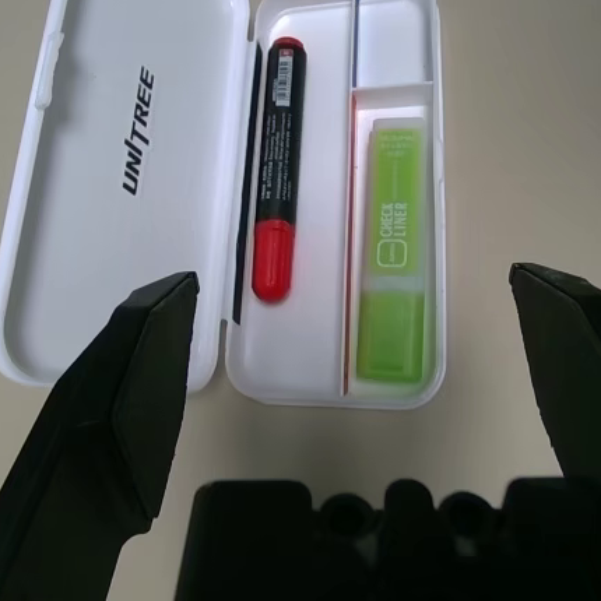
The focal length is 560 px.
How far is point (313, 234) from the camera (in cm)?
24.2
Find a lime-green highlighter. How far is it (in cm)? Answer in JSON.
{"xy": [397, 245], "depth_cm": 22.9}
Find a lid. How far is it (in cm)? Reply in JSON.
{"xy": [126, 175], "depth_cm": 21.0}
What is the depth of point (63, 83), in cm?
19.1
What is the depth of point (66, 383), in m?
0.09
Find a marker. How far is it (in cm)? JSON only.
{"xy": [285, 84], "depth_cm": 25.3}
